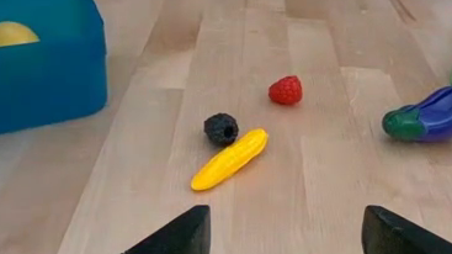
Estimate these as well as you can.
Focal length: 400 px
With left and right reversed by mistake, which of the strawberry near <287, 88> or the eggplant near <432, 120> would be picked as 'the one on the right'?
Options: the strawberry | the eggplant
the strawberry
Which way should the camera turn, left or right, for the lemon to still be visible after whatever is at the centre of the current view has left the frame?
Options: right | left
left
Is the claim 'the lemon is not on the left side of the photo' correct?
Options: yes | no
no
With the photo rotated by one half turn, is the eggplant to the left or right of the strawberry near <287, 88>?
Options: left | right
left
